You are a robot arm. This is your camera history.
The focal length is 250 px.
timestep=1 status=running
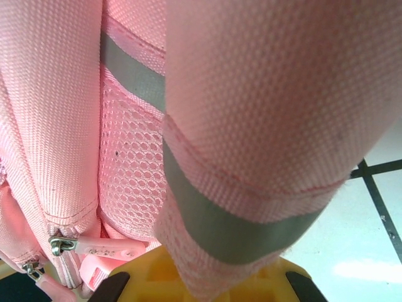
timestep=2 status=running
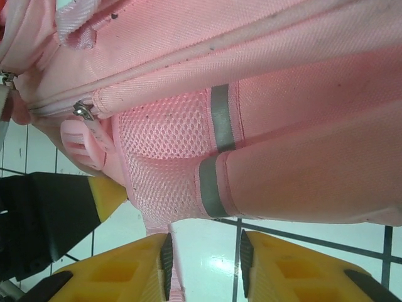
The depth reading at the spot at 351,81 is 87 mm.
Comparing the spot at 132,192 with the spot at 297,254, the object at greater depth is the spot at 132,192.
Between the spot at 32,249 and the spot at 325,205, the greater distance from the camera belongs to the spot at 32,249.
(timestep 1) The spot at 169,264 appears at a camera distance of 69 mm.
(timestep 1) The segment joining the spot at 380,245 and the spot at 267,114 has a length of 105 mm.
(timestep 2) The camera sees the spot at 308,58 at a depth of 81 mm.
